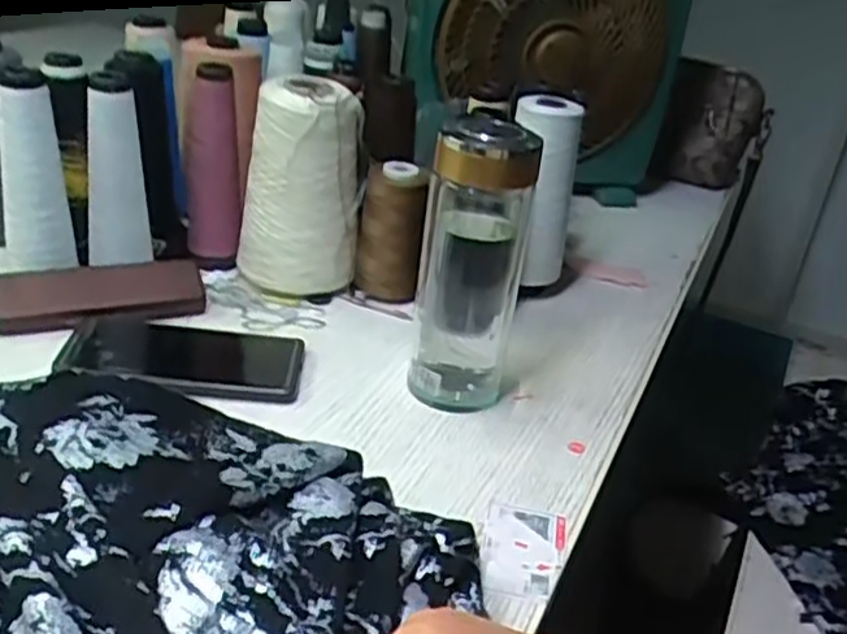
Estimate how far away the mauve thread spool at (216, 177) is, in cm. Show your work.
Edges: (205, 62), (217, 268)
Physical span ≈ 17.2 cm
Apparent span = √((217 - 205)² + (268 - 62)²) = 206 px
Focal length ≈ 830 px
Distance from the camera = focal length · physical span / apparent span = 830 · 17.2 / 206 = 69.3 cm
